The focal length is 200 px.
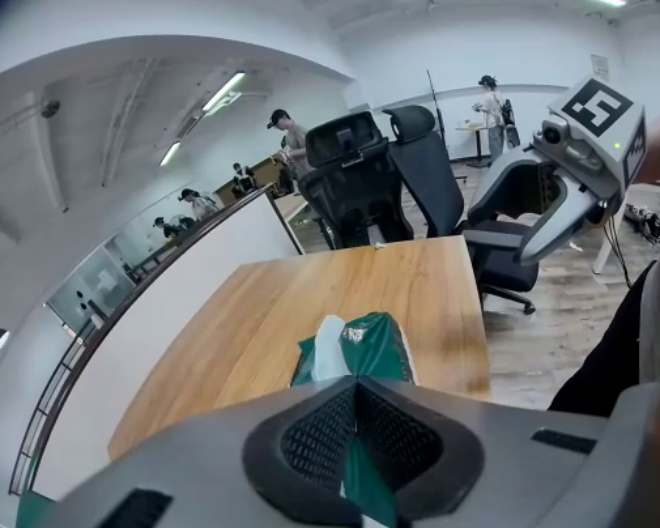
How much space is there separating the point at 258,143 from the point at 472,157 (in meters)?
4.786

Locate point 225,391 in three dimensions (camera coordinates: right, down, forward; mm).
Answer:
(-259, 300, 397)

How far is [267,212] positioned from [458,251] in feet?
3.605

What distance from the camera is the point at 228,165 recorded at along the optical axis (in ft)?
15.700

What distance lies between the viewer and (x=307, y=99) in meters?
3.583

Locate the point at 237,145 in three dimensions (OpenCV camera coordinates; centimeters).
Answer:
(-237.2, -297.3, 442.8)

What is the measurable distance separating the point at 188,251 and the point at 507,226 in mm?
1600

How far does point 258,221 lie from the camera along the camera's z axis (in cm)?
115.6

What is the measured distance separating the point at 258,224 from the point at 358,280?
0.855 m

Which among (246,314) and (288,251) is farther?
(288,251)

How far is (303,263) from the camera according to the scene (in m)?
0.737

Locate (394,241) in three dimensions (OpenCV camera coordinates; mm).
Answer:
(374, -138, 1115)

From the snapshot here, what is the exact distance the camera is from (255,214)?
1138 mm

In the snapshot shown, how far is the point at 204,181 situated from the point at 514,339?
7071mm

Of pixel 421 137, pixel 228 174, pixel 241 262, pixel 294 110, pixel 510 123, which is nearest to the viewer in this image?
pixel 421 137

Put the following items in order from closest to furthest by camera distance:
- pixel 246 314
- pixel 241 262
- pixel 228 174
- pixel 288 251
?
pixel 246 314, pixel 241 262, pixel 288 251, pixel 228 174

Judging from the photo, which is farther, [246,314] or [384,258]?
[246,314]

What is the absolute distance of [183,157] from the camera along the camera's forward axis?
4.804 metres

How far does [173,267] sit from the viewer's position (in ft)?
2.420

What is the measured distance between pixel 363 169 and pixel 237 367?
884 mm

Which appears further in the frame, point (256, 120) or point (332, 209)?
point (256, 120)

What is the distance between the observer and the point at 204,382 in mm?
447

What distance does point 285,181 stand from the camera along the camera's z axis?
4.433 metres
